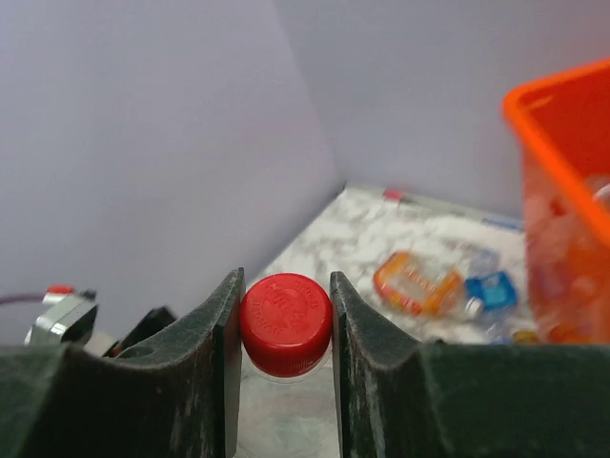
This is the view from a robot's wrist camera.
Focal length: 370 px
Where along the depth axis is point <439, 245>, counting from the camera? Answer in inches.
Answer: 31.8 in
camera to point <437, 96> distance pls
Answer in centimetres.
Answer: 72.0 cm
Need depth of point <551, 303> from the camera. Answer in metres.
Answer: 0.494 m
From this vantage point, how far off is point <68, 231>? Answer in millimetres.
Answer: 657 mm
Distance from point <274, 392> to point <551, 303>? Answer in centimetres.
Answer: 48.2 cm
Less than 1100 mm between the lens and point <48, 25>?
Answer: Yes
